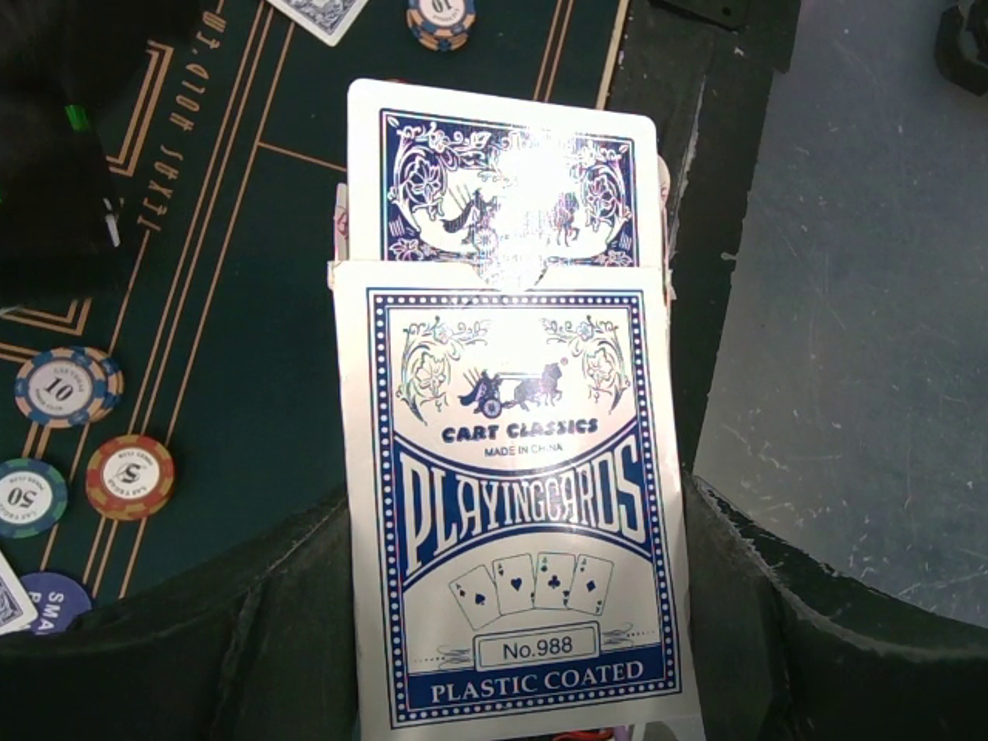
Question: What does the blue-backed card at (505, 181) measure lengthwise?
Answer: 2.4 inches.

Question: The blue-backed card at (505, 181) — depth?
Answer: 5.0 inches.

